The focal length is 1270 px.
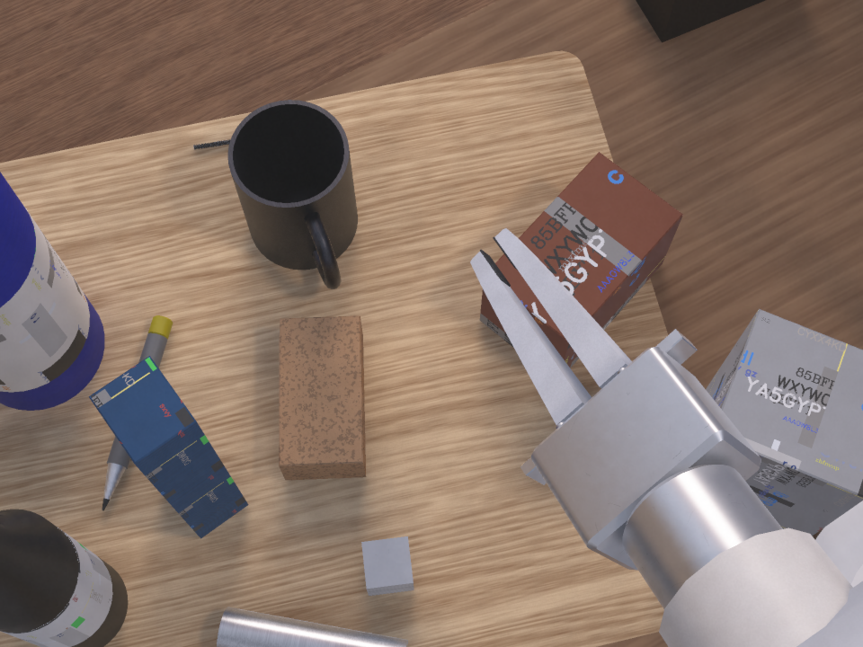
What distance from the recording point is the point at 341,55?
1.72m

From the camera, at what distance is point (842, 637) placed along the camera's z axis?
0.41 m

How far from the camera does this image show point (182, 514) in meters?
0.72

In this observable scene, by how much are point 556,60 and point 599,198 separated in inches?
6.64

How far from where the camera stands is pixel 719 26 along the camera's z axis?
92.0 centimetres

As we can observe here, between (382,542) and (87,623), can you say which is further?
(382,542)

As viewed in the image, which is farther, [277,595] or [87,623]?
[277,595]

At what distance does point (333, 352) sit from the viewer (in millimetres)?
792

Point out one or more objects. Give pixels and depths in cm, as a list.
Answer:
- block (387, 566): 75.4 cm
- mug (291, 171): 87.0 cm

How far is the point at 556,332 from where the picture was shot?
2.472 feet

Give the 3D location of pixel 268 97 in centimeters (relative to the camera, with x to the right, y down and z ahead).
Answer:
(-21.9, -30.3, 169.7)

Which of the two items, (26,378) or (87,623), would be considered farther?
(26,378)

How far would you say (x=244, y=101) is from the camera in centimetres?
169.5

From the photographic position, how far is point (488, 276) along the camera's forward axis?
593 millimetres

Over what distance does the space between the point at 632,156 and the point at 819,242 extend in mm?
140

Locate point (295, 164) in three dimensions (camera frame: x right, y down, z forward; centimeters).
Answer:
(-9.3, -10.8, 86.2)

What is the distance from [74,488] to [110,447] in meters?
0.03

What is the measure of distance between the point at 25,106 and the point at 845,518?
1283 millimetres
